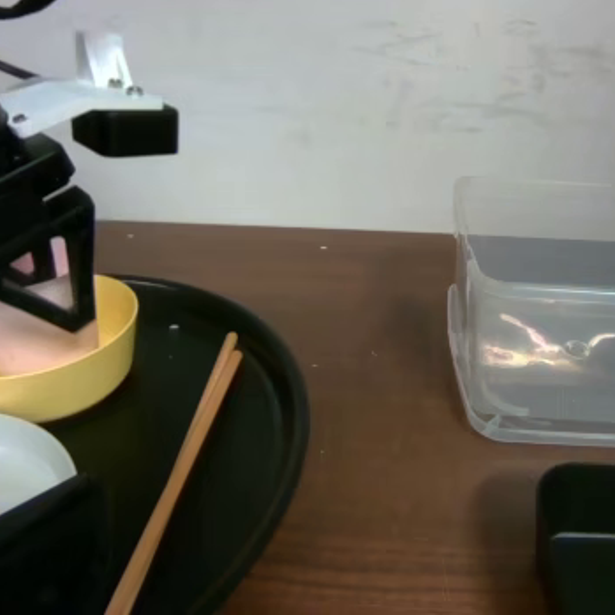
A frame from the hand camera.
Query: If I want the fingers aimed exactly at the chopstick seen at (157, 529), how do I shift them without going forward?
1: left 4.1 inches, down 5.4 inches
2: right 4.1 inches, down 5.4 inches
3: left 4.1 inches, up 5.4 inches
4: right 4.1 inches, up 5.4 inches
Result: 1
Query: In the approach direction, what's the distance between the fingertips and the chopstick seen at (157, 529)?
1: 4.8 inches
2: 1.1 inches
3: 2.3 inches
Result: 1
